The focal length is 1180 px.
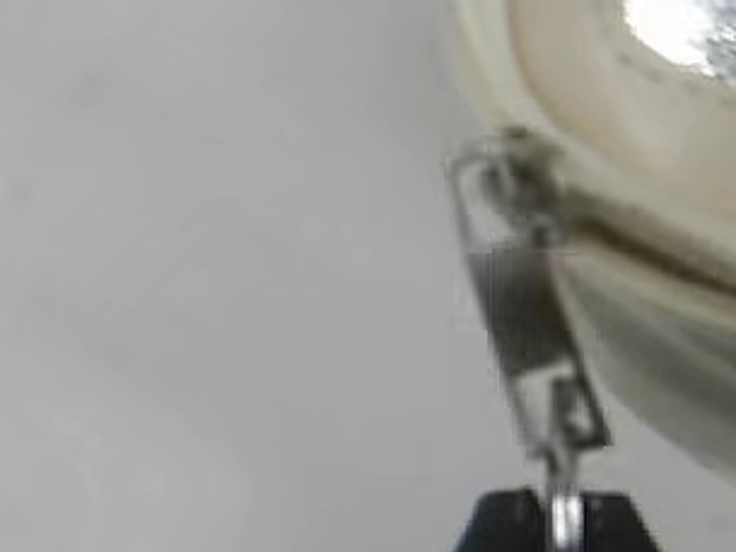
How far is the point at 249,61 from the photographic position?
0.994 ft

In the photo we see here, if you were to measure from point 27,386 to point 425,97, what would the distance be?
0.379 feet

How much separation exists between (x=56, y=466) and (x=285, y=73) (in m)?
0.106

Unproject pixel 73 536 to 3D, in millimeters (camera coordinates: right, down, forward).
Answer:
(-64, 57, 274)

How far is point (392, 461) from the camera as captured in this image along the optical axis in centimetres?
25.0

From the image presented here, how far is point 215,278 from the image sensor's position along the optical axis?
284 millimetres

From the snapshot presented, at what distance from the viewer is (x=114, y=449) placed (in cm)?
27.7

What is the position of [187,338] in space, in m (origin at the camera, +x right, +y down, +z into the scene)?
(-0.041, 0.014, 0.280)

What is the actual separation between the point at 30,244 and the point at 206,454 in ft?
0.258

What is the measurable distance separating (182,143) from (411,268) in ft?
0.242

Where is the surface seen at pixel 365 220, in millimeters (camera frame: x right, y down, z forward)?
(0, -13, 274)

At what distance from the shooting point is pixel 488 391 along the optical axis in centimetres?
24.6

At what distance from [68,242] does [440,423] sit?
0.111 metres

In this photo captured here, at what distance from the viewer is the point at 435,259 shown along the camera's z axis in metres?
0.262

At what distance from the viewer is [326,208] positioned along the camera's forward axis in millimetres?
279

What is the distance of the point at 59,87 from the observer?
0.325 m

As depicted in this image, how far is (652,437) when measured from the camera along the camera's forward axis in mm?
234

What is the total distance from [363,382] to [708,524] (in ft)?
0.261
